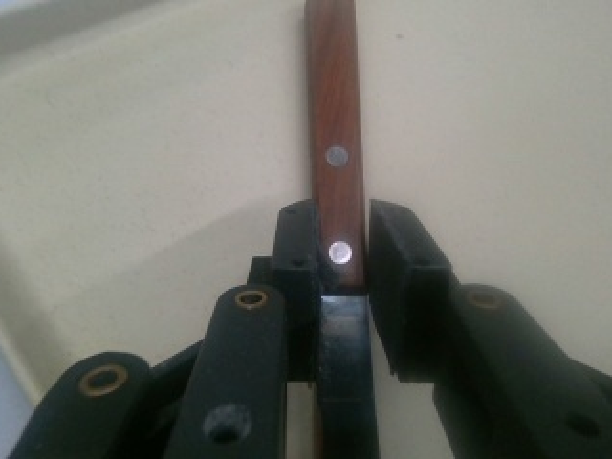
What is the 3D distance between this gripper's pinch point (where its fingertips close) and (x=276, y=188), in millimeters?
24

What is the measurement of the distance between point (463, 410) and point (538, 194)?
0.331ft

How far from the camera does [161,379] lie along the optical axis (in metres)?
0.06

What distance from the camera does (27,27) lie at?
111mm

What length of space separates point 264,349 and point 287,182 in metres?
0.07

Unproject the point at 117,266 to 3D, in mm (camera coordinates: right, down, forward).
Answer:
(-48, 10, 105)

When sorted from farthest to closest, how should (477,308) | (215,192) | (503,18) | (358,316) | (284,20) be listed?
(503,18) > (284,20) > (215,192) > (358,316) > (477,308)

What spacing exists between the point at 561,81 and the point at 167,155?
0.15 m

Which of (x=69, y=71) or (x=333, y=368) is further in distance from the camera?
(x=69, y=71)

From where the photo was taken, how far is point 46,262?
0.10 metres

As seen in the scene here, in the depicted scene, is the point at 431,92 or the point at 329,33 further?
the point at 431,92

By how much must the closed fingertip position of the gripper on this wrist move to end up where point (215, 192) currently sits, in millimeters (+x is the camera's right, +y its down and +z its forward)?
(-34, -13, 5)

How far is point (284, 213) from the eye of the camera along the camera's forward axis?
0.10m

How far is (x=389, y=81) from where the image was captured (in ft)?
0.47

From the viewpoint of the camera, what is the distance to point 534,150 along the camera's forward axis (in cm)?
14.7

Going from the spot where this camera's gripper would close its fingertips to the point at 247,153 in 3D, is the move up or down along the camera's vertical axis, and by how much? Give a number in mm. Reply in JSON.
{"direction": "up", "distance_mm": 24}

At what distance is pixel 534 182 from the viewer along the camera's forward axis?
14.2cm

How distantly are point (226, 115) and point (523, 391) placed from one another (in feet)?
0.34

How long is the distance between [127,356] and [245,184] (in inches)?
2.61

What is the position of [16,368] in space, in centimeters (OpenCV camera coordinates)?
(-6.6, 3.2, 9.3)

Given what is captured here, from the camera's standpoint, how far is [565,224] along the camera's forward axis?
5.48 inches

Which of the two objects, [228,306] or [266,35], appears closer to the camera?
[228,306]

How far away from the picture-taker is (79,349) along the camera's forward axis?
99 mm

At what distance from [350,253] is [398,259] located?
19 millimetres

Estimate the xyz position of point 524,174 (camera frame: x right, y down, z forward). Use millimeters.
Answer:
(75, -19, 142)

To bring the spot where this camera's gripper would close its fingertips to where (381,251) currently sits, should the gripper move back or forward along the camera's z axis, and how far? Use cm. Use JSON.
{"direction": "back", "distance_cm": 2.3}

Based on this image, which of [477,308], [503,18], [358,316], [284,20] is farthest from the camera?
[503,18]
